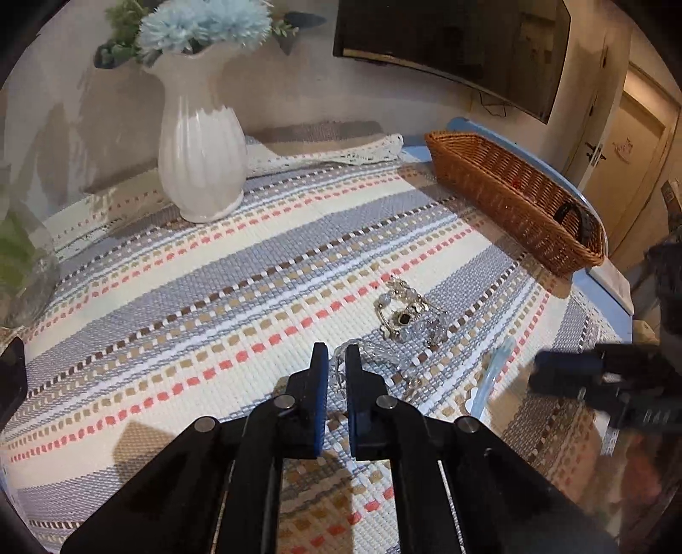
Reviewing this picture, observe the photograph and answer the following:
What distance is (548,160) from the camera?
123.9 centimetres

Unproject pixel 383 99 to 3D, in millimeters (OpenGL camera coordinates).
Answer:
(81, 333, -384)

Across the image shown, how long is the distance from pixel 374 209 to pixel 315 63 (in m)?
0.246

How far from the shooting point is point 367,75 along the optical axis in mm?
330

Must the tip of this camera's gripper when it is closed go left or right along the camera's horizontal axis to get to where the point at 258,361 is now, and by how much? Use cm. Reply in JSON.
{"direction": "left", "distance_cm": 5.2}

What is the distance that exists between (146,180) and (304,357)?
10.99 inches

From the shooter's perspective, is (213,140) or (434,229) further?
(434,229)

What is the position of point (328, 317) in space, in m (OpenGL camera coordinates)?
(-0.007, -0.024, -0.186)

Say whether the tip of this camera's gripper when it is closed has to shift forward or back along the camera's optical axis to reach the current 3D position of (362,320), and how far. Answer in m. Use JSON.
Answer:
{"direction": "forward", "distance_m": 0.056}

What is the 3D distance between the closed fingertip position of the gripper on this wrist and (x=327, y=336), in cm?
4.6

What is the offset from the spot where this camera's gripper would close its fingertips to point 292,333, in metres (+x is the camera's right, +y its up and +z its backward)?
(-0.031, 0.001, -0.044)

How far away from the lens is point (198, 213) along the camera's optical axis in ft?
0.737

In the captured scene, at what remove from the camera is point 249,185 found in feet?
0.939

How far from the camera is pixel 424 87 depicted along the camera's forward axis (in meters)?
0.400

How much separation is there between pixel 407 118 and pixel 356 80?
0.159m

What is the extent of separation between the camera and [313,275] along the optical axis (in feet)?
0.687

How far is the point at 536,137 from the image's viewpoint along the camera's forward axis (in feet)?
2.851

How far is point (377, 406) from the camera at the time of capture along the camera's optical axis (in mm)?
78

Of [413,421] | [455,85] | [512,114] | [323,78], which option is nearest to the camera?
[413,421]

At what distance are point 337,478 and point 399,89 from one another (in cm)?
55.0

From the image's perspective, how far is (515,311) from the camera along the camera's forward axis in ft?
0.677

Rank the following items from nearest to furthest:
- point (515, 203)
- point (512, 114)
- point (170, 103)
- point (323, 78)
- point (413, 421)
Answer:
point (413, 421), point (170, 103), point (515, 203), point (323, 78), point (512, 114)

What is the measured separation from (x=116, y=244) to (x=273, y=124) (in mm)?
266

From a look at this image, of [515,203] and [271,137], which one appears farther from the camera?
[271,137]

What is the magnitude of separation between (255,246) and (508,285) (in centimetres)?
25.0

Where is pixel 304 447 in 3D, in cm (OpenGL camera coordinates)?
(-1.0, -4.8, -6.7)

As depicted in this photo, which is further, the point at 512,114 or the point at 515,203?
the point at 512,114
